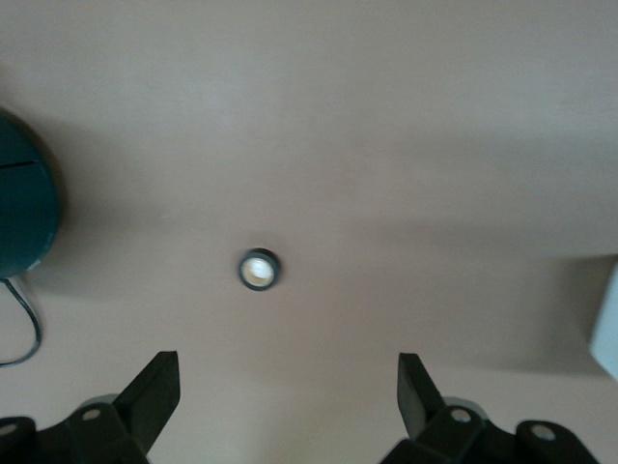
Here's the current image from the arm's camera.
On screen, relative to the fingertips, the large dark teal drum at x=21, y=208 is higher.
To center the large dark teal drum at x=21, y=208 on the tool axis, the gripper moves 0.32 meters left and 0.07 meters up.
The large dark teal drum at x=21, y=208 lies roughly 0.42 meters from the fingertips.
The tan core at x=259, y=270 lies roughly 0.32 meters from the fingertips.
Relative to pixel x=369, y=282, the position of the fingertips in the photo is lower.
